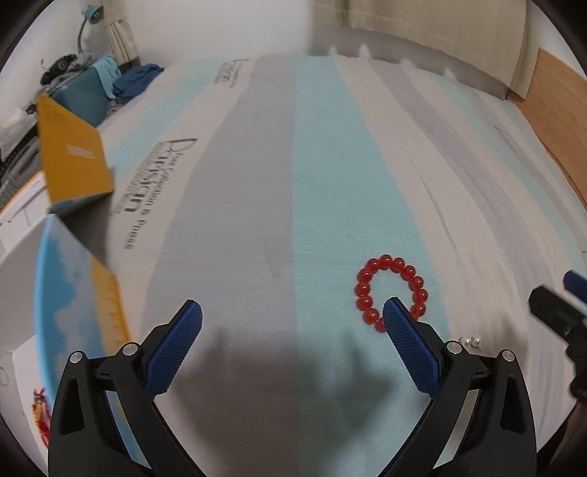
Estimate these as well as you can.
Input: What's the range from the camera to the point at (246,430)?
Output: 127 mm
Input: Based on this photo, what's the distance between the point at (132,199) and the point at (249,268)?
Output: 227 mm
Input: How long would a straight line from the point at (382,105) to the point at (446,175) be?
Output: 282 mm
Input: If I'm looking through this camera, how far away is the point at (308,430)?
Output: 128 mm
